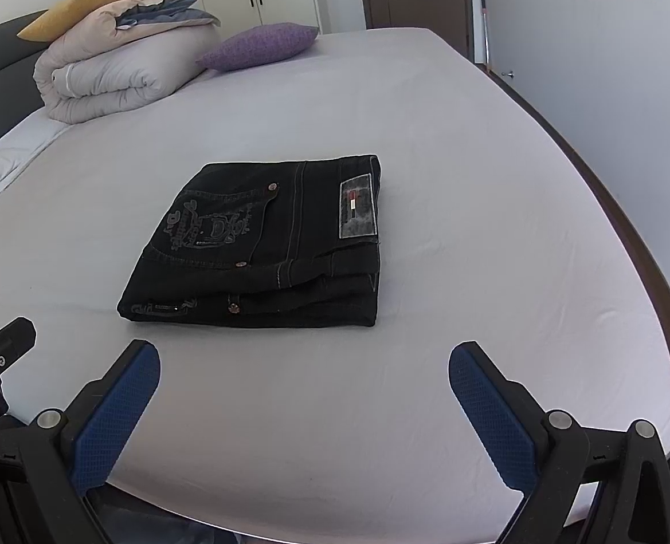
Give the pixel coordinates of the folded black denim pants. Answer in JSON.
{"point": [257, 240]}
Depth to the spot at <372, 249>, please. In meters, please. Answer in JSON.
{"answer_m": 0.303}
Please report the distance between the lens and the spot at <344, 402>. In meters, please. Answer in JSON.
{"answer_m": 0.245}
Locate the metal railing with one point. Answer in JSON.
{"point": null}
